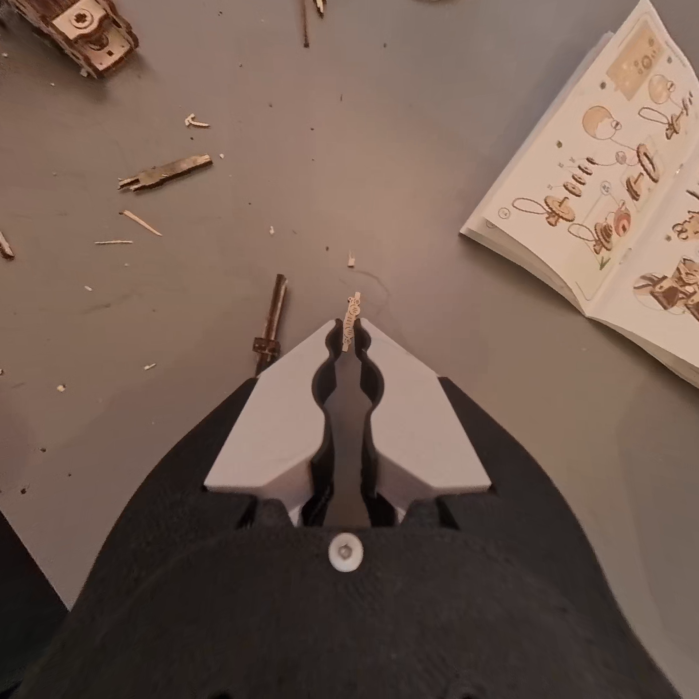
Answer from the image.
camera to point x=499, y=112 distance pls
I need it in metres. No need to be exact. 0.19
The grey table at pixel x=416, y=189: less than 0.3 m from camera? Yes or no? Yes
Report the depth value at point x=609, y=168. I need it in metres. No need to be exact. 0.17
